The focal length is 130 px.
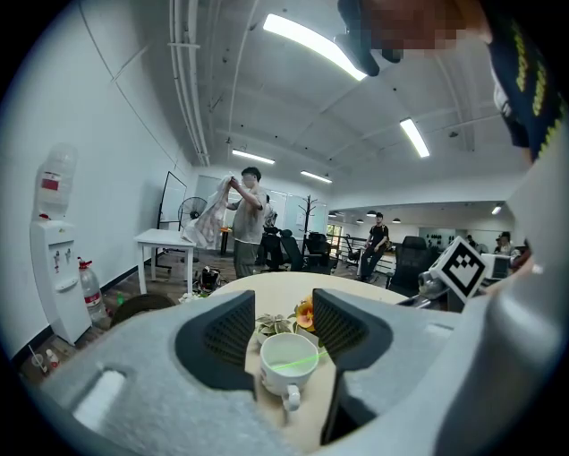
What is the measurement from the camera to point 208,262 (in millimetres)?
2842

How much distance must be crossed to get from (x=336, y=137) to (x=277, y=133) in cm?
170.2

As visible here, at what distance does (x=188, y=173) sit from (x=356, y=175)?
237.61 inches

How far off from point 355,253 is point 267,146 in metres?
4.507

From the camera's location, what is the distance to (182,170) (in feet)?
9.712

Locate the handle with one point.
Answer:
[291, 398]

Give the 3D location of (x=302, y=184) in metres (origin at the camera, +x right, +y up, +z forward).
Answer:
(0.758, 1.785, 5.422)

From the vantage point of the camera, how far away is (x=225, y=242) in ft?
12.782

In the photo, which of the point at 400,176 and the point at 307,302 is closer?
the point at 307,302

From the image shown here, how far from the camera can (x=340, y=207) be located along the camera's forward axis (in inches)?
212.42

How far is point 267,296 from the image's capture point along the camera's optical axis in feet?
1.765

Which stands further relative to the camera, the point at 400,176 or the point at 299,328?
the point at 400,176

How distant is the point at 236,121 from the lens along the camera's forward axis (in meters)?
2.998

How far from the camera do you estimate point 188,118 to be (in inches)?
67.47

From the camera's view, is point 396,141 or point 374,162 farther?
point 374,162

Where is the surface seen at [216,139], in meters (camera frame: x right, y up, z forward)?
(-2.172, 2.802, 3.562)

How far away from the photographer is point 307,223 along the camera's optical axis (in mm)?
2681

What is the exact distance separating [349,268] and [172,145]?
5816mm
